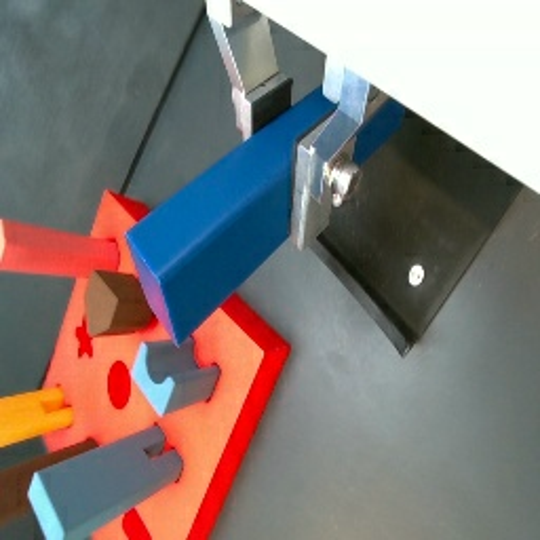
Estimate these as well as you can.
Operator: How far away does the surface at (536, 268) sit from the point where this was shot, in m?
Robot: 0.211 m
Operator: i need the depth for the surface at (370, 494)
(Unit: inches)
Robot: 9.9 in
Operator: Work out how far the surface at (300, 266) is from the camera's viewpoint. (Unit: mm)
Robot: 291 mm
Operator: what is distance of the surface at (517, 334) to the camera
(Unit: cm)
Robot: 21.3 cm
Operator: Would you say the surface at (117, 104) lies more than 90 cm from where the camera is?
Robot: no
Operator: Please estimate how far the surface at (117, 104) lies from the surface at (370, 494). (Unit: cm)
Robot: 38.6 cm
